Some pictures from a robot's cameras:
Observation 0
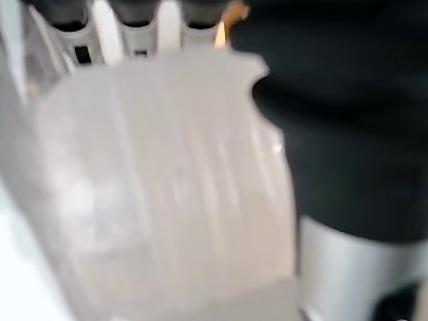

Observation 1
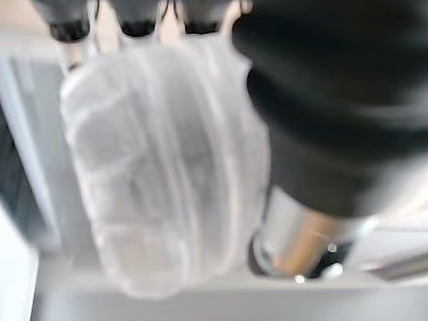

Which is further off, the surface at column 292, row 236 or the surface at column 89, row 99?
That's the surface at column 89, row 99.
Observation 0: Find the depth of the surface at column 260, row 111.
Looks like 7.2 centimetres.
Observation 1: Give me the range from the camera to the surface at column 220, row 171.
The camera is 11.1 centimetres from the surface at column 220, row 171.
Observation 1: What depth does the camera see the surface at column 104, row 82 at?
Estimated at 11.4 centimetres.
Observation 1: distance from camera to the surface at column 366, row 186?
6.9 centimetres, roughly.
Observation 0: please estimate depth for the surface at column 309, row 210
About 7.1 centimetres from the camera.
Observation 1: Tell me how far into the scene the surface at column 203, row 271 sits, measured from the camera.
It's about 12.4 centimetres away.
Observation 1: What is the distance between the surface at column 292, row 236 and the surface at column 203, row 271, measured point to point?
Looks like 4.7 centimetres.
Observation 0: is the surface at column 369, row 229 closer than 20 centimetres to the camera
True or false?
true
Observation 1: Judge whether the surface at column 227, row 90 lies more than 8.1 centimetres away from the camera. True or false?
true
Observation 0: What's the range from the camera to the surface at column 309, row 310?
The depth is 8.1 centimetres.
